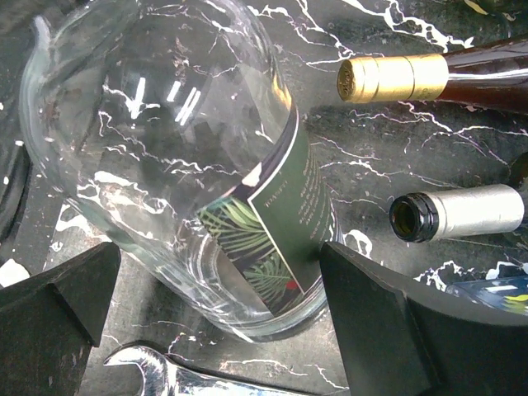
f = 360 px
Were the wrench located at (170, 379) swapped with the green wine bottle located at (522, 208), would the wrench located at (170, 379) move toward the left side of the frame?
no
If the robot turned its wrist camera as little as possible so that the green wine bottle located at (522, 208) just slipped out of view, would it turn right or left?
left
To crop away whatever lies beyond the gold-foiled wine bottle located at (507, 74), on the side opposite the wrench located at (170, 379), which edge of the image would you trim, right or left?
right
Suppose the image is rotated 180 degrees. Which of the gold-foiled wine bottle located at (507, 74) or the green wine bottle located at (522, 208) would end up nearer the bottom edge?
the gold-foiled wine bottle
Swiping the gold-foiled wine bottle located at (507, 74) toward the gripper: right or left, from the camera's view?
left
